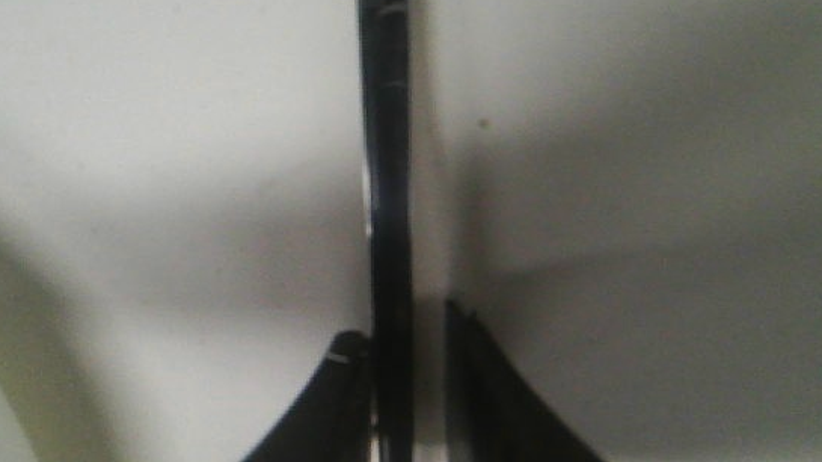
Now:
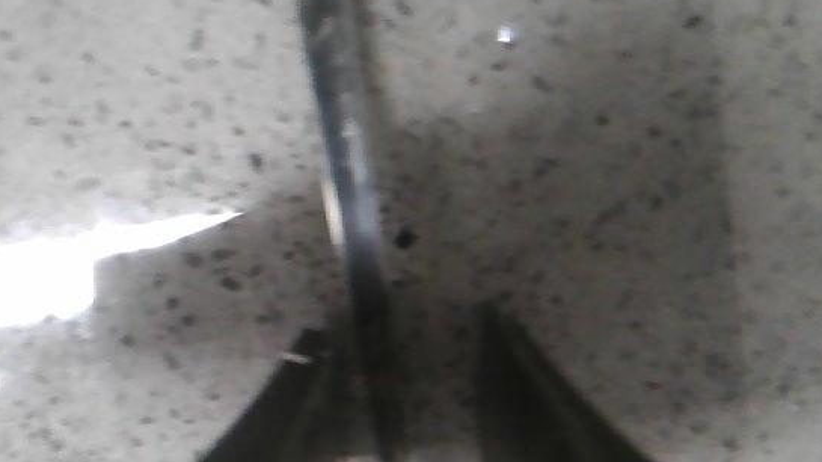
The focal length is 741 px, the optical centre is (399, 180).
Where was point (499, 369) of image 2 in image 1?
on the gripper
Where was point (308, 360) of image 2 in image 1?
on the gripper
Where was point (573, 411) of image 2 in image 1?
on the gripper
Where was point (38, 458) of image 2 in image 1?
out of view
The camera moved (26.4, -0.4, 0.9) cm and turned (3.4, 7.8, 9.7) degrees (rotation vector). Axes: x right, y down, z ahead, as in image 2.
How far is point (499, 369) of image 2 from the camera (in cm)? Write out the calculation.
Match in image 1: it moves with the camera, so can't triangulate
Estimated depth ~ 9.9 cm
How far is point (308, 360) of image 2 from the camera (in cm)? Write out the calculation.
Match in image 1: it moves with the camera, so can't triangulate
Estimated depth ~ 10.1 cm
